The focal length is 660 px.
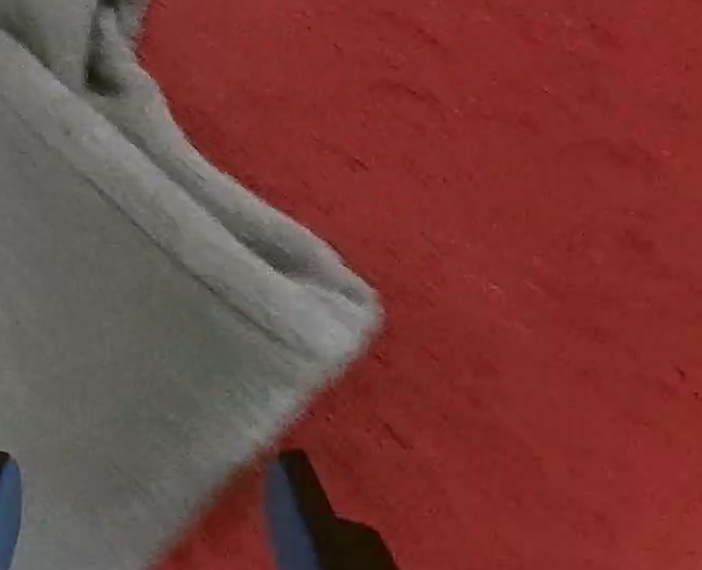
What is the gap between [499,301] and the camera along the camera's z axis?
0.11 m

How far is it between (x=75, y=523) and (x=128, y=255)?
0.244ft

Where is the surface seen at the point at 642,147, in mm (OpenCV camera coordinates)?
(49, -21, 98)

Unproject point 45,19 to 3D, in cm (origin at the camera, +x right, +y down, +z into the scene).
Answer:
(-6.7, -6.3, 13.2)

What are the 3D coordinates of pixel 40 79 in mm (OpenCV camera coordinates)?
(-67, -47, 130)

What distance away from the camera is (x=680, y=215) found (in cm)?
9.7

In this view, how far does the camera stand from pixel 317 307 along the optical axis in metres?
0.12

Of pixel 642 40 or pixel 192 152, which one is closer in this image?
pixel 642 40

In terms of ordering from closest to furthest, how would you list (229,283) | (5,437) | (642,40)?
(642,40) < (229,283) < (5,437)

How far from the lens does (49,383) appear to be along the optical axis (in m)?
0.15

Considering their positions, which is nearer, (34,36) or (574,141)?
(574,141)

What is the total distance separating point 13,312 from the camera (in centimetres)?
14.8

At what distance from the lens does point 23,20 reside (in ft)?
0.44

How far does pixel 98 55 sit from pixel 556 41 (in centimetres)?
9.4

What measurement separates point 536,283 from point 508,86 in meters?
0.03

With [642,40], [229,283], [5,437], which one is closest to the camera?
[642,40]

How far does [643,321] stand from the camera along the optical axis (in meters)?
0.10

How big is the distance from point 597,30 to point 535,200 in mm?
30

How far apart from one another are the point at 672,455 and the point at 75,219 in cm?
12.8

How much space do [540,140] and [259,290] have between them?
0.185ft

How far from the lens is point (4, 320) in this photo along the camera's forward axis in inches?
5.87

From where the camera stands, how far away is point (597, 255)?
10.4cm

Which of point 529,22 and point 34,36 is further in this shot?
point 34,36
